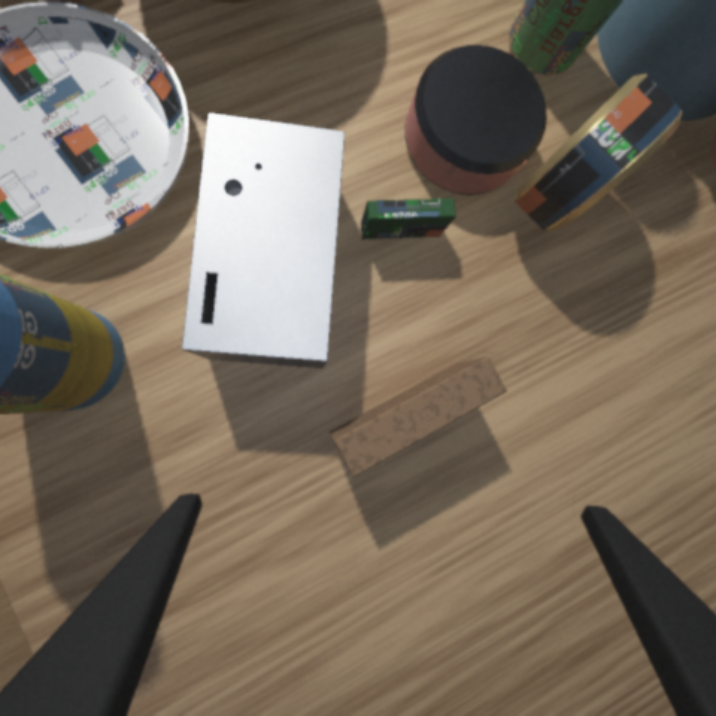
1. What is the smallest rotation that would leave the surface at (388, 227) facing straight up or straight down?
around 90°
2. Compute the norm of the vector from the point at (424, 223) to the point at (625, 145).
around 11 centimeters
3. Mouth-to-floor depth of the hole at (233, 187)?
around 1 centimeter
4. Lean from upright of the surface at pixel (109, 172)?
around 90°
